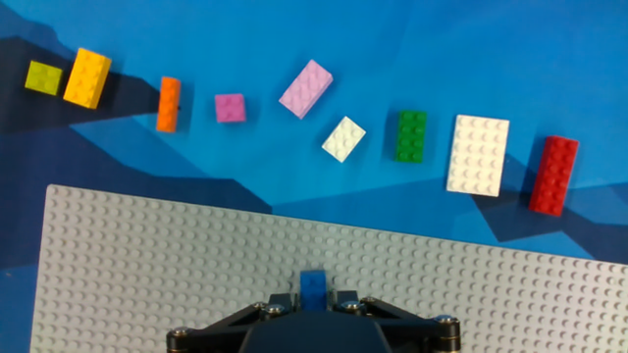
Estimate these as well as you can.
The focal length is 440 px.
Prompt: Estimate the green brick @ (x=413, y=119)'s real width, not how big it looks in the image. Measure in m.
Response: 0.016 meters

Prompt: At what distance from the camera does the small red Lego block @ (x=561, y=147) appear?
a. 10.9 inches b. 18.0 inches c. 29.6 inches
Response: a

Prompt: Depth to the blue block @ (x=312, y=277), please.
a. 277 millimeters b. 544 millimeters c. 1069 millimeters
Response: a

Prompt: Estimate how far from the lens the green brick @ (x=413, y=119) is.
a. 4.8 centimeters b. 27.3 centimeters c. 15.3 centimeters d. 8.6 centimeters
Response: b

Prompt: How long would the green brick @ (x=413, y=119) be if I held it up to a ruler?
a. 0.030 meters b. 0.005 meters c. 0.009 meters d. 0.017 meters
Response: a

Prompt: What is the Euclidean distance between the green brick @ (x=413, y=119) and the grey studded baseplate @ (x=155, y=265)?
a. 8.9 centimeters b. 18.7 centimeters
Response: b

